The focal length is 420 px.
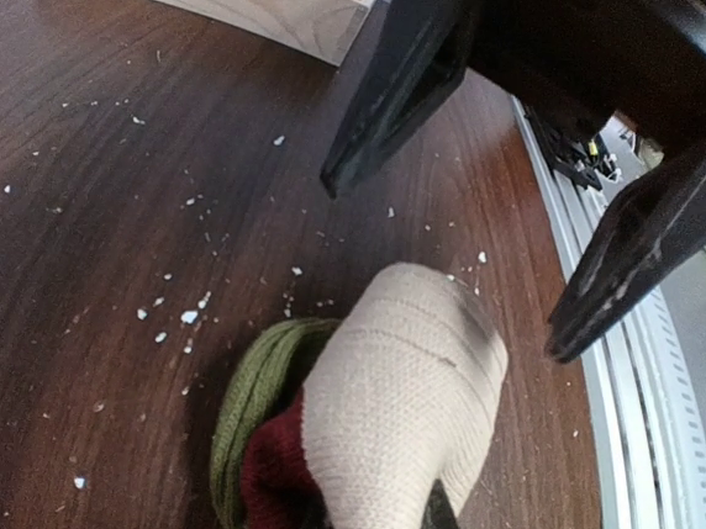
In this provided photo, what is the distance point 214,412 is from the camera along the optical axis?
4.34 inches

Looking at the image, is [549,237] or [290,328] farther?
[549,237]

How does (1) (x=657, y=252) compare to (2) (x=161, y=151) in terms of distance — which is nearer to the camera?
(1) (x=657, y=252)

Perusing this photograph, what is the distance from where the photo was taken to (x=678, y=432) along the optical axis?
0.623 feet

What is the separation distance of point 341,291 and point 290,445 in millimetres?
80

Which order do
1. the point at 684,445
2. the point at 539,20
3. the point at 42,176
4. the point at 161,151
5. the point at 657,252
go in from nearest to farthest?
the point at 657,252, the point at 539,20, the point at 42,176, the point at 161,151, the point at 684,445

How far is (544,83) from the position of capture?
0.113 meters

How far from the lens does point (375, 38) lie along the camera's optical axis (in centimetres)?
32.8

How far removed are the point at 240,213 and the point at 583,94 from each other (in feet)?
0.422

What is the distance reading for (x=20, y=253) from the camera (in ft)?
0.356

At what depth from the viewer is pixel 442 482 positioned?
0.262 feet

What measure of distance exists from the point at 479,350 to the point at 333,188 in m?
0.055

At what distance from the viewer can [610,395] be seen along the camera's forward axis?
18.5 cm

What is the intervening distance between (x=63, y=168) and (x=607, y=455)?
0.271m

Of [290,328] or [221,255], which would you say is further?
[221,255]

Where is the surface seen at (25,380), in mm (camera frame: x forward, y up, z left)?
(90, -31, 94)

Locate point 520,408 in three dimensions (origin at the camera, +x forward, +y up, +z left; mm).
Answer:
(157, -60, -70)

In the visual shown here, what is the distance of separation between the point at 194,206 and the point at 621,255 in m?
0.141

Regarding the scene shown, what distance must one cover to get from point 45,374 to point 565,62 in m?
0.178

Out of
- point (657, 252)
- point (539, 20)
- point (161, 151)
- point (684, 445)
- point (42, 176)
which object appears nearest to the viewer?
point (657, 252)

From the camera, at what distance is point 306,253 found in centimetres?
15.9

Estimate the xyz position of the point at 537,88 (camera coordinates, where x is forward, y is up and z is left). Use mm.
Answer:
(117, 58, -59)

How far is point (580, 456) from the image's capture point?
0.154 metres
